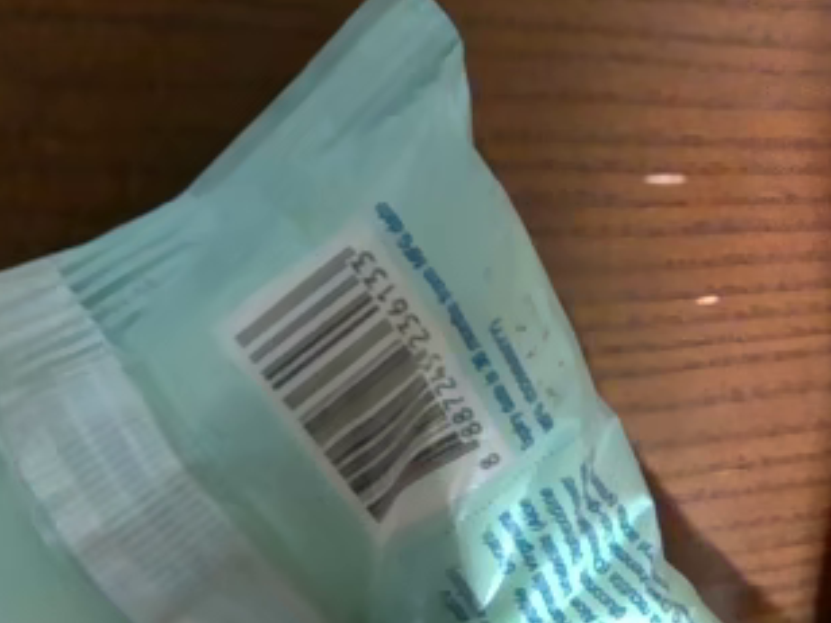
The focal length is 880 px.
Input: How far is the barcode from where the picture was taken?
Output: Roughly 9.5 cm from the viewpoint.
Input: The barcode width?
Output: It measures about 1.8 cm.
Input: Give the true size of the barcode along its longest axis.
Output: I'd put the barcode at 2.7 cm.
